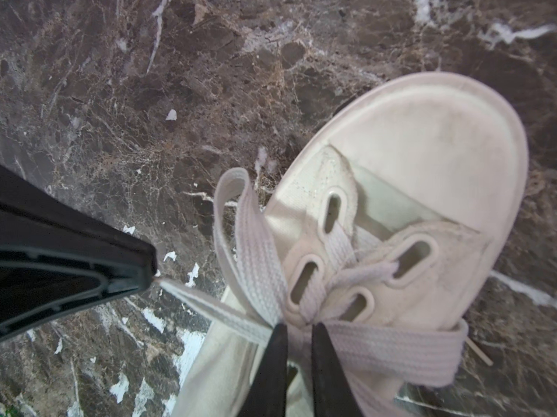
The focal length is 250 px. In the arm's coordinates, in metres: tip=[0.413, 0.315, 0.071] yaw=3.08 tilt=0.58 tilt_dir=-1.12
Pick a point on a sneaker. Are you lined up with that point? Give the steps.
Sneaker: pixel (371, 247)
Where the gripper would land: (298, 338)
Gap right in the picture ≈ 0.027 m
Gap up in the picture ≈ 0.031 m
Picture right, in the arm's axes = (cos(yaw), sin(yaw)) = (cos(3.08), sin(3.08)) = (-0.998, 0.062)
Picture up, in the arm's axes = (-sin(yaw), cos(yaw)) = (-0.062, -0.998)
Move = gap right · picture right + gap up · picture up = 0.027 · (-0.998, 0.062) + 0.031 · (-0.062, -0.998) = (-0.029, -0.029) m
New position = tip + move = (0.413, 0.315) + (-0.029, -0.029) = (0.384, 0.286) m
Distance to move = √((-0.029)² + (-0.029)²) = 0.041 m
Lined up (within 0.02 m)? 0.041 ≥ 0.02, so no
